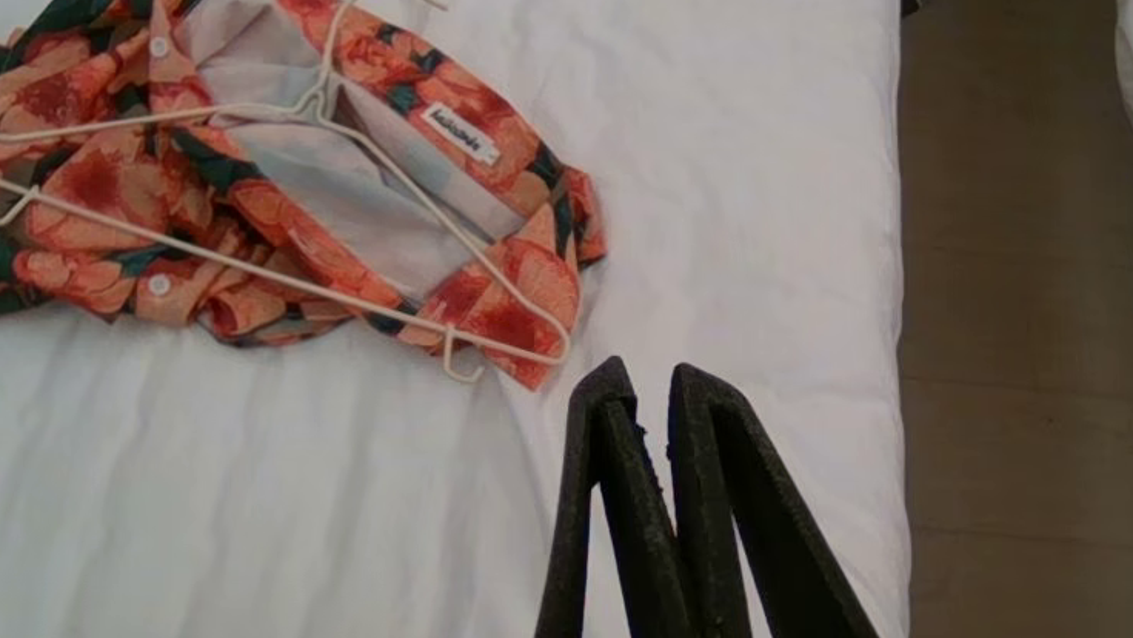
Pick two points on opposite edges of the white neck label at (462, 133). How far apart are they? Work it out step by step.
Real span ≈ 5.5 cm
Edges: (428, 107), (497, 159)
Span in pixels = √((497 − 428)² + (159 − 107)²) = 86 px
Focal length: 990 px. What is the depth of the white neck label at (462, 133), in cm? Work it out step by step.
Depth = focal length × real span / span in pixels = 990 × 5.5 / 86 = 63.3 cm
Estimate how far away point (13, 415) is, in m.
0.561
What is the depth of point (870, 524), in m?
0.549
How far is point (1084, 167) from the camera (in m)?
1.358
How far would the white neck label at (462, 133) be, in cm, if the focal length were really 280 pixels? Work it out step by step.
Depth = focal length × real span / span in pixels = 280 × 5.5 / 86 = 17.9 cm
